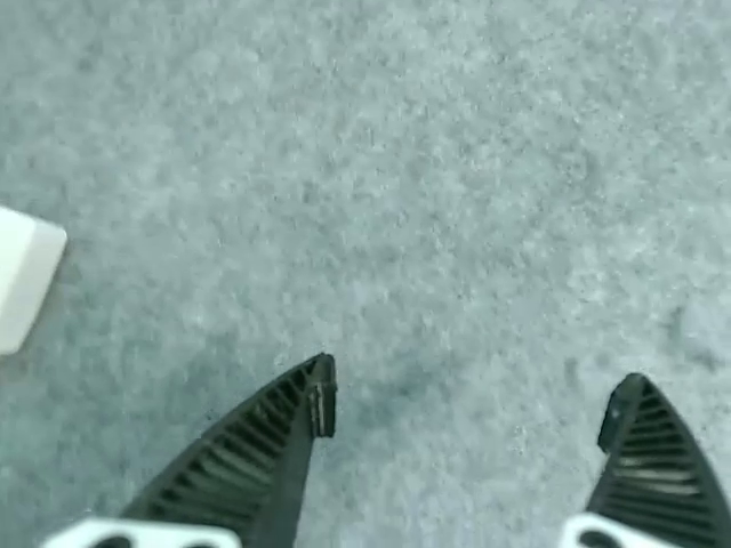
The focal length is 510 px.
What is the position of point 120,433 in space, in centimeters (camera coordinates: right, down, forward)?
(-8.8, 5.4, 17.6)

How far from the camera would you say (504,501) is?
168 millimetres

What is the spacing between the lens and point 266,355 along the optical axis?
0.18 meters

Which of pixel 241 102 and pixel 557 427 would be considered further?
pixel 241 102

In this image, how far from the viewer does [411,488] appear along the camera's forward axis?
169 mm

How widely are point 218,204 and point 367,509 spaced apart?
0.12m

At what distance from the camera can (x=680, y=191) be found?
0.579ft

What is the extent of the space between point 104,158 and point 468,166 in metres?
0.13

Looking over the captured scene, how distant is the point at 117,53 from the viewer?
19.9 cm

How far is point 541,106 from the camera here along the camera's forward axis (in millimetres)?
184

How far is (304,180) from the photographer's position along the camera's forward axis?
0.607 ft

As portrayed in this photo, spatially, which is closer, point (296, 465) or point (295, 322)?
point (296, 465)

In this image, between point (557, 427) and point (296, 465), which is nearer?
point (296, 465)

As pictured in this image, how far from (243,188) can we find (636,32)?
0.501 ft

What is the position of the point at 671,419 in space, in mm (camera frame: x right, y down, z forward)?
(56, 28, 99)

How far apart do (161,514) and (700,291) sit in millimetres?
172

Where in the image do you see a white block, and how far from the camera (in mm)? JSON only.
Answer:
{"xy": [23, 280], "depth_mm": 173}

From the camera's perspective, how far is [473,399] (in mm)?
171
